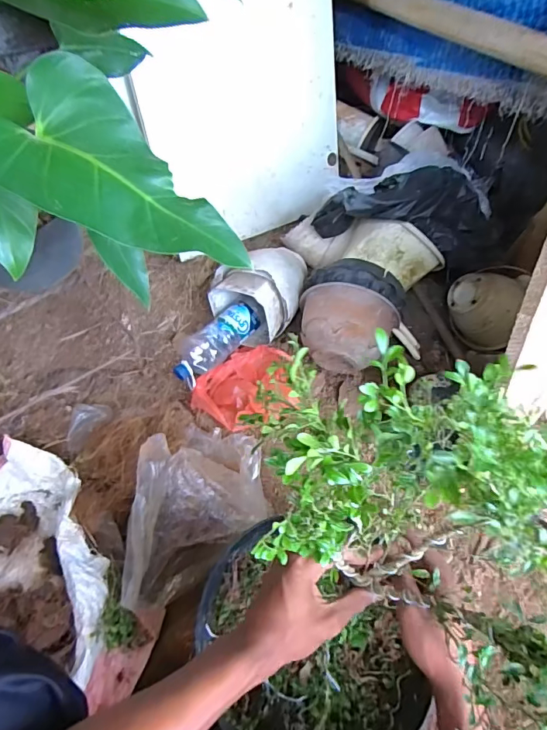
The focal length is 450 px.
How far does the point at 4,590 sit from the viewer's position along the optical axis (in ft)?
2.29

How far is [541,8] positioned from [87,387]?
1219mm

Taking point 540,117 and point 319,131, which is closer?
point 540,117

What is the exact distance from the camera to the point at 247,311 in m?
1.02

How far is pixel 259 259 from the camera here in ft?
3.24

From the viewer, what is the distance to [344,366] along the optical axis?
0.98 metres

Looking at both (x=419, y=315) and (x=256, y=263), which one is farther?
(x=419, y=315)

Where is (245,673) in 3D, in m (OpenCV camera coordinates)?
(-0.022, 0.236, 0.347)

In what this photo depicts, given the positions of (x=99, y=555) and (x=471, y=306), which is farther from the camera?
(x=471, y=306)

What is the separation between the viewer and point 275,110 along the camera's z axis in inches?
44.84

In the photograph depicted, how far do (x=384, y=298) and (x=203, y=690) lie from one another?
2.485ft

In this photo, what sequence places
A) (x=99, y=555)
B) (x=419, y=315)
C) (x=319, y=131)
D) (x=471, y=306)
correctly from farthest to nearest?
1. (x=319, y=131)
2. (x=419, y=315)
3. (x=471, y=306)
4. (x=99, y=555)

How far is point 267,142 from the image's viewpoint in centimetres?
117.1

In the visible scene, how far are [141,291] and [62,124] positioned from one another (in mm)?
212

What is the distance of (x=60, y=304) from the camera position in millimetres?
1140

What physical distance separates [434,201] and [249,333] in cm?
47.0

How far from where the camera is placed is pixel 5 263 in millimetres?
390

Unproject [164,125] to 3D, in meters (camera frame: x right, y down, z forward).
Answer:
(-0.249, -0.548, 1.041)

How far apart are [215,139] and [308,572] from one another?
3.410 feet

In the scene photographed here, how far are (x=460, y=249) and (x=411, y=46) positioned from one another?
23.71 inches

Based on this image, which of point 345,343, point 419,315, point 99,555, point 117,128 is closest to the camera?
point 117,128

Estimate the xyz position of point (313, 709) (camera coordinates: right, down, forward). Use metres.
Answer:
(0.045, 0.385, 0.508)

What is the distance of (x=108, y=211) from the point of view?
346 millimetres
